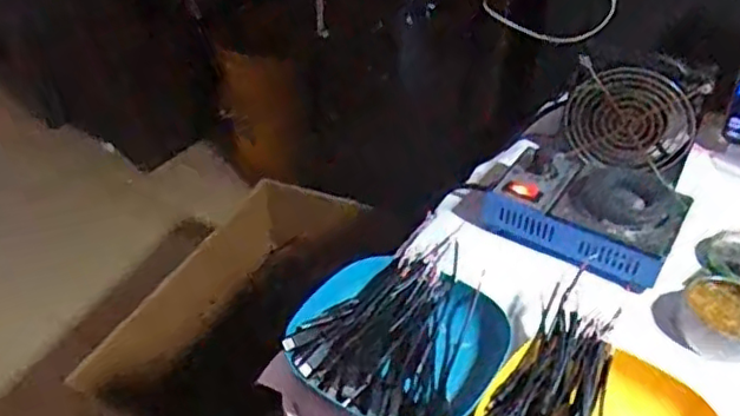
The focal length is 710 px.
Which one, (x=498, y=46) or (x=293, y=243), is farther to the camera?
(x=293, y=243)

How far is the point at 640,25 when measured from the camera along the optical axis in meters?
0.79

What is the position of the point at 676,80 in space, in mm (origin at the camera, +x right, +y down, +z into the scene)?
(264, -110, 616)

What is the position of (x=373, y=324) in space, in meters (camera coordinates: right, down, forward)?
(0.002, 0.082, 0.498)

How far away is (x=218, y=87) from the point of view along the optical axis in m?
1.42

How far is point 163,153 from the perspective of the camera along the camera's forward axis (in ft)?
5.17

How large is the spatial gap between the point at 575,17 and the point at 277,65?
0.67m

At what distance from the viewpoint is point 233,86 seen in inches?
54.23

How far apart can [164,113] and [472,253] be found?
1.10 metres

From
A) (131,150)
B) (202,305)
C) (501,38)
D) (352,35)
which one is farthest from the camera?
(131,150)

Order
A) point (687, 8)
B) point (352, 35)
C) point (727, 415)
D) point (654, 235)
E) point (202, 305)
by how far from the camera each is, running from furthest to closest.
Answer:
point (202, 305)
point (352, 35)
point (687, 8)
point (654, 235)
point (727, 415)

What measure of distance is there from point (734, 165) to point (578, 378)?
37.1 centimetres

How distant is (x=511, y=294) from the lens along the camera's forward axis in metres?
0.56

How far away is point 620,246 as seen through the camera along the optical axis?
0.56 metres

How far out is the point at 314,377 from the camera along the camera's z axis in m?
0.46

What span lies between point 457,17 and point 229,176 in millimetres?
708

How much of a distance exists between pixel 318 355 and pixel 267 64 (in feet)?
3.12

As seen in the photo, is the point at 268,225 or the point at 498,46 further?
the point at 268,225

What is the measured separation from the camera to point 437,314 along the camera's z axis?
20.17 inches

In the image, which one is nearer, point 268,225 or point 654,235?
point 654,235

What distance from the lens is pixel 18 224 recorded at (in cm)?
174.3

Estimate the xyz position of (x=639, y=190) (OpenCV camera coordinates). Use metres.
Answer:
(0.217, -0.014, 0.576)

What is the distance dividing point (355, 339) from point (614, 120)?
336 mm
